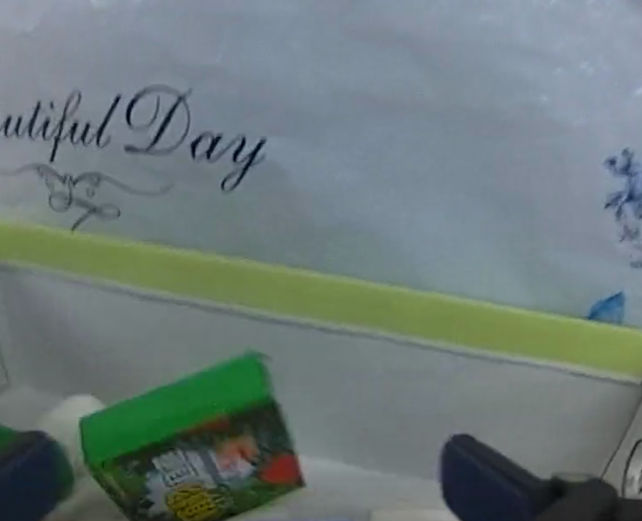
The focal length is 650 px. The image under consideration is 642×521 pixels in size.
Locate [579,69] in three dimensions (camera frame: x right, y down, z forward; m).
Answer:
(0.081, -0.059, 0.182)

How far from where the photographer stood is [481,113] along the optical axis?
0.644 ft

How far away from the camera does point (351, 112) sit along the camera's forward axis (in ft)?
0.679

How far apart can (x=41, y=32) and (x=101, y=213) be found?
78mm

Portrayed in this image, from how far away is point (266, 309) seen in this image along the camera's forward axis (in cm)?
22.5

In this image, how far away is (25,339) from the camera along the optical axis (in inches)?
10.30

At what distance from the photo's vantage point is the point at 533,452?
0.752 feet

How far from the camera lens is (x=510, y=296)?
21.8 cm

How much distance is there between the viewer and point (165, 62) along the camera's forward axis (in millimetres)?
215

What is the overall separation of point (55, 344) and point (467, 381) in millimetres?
169

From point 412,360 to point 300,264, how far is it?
2.07 inches

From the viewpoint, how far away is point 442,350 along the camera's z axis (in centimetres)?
21.9

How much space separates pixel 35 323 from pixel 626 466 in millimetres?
243

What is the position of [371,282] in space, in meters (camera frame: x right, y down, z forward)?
(0.017, 0.007, 0.217)

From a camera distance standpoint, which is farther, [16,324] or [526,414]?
[16,324]

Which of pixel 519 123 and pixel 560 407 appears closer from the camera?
pixel 519 123

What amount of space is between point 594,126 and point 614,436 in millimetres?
113

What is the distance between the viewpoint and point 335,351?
8.91 inches

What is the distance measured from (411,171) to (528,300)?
61 millimetres

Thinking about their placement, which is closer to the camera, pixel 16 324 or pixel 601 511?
pixel 601 511

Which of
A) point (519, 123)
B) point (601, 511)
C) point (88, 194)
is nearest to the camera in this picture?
point (601, 511)

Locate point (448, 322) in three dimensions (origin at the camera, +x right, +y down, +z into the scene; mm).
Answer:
(43, 21, 214)

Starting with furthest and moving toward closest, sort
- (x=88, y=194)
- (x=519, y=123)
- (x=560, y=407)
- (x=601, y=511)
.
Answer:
(x=88, y=194) > (x=560, y=407) > (x=519, y=123) > (x=601, y=511)
